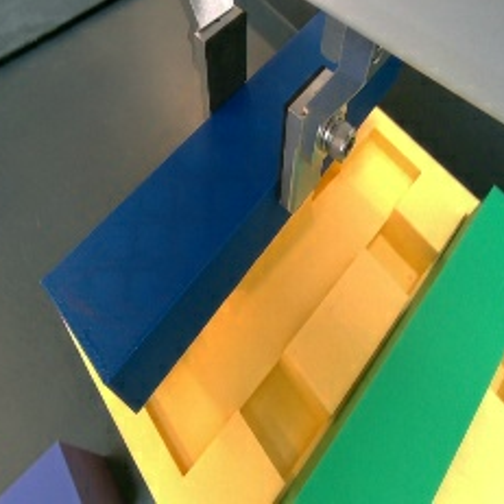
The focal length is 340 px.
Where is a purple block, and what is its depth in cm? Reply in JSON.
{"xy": [64, 474], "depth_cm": 14.0}
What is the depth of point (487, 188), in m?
0.28
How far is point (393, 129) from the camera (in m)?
0.24
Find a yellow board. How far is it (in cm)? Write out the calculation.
Pixel: (319, 286)
Opposite edges: (138, 466), (461, 187)
Size in the image = sqrt((461 - 138)**2 + (466 - 187)**2) = 427 px
Actual size ~ 22.9 cm
Depth = focal length * actual size / size in the image = 340 * 22.9 / 427 = 18.2 cm
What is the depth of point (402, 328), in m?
0.16
